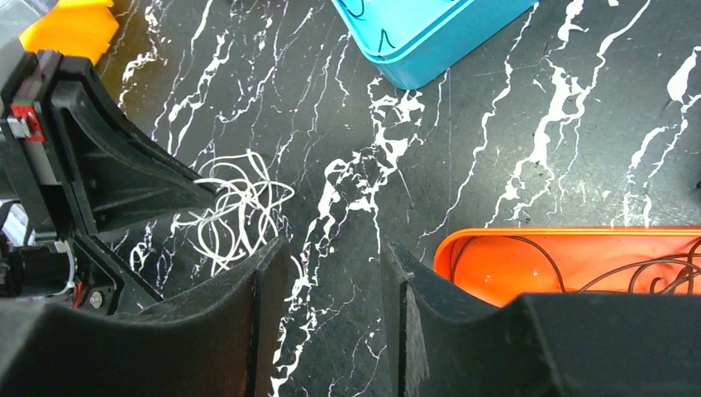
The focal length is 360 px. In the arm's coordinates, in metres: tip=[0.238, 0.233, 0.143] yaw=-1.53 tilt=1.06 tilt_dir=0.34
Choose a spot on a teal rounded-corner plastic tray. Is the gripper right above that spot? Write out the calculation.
Teal rounded-corner plastic tray: pixel (415, 35)
Going straight down, the gripper lands at: (421, 242)
Error right in the image ≈ 0.019 m
Error up in the image ≈ 0.122 m
Image right, in the arm's axes = (cos(yaw), sin(yaw)) = (cos(-1.53), sin(-1.53)) = (0.041, -0.999)
Image up, in the arm's axes = (-sin(yaw), cos(yaw)) = (0.999, 0.041)
Move = error right × image right + error up × image up = 0.019 × (0.041, -0.999) + 0.122 × (0.999, 0.041) = (0.123, -0.014) m
New position = tip + move = (0.238, 0.233) + (0.123, -0.014) = (0.361, 0.219) m
Length of the move = √(0.123² + (-0.014)²) = 0.124 m
Lined up (within 0.02 m)? 0.124 ≥ 0.02, so no
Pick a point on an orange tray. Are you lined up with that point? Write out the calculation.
Orange tray: pixel (503, 269)
Going straight down, the gripper lands at: (421, 242)
Error right in the image ≈ 0.055 m
Error up in the image ≈ -0.018 m
Image right, in the arm's axes = (cos(yaw), sin(yaw)) = (cos(-1.53), sin(-1.53)) = (0.041, -0.999)
Image up, in the arm's axes = (-sin(yaw), cos(yaw)) = (0.999, 0.041)
Move = error right × image right + error up × image up = 0.055 × (0.041, -0.999) + (-0.018) × (0.999, 0.041) = (-0.016, -0.056) m
New position = tip + move = (0.238, 0.233) + (-0.016, -0.056) = (0.222, 0.177) m
Length of the move = √((-0.016)² + (-0.056)²) = 0.058 m
Lined up (within 0.02 m)? 0.058 ≥ 0.02, so no
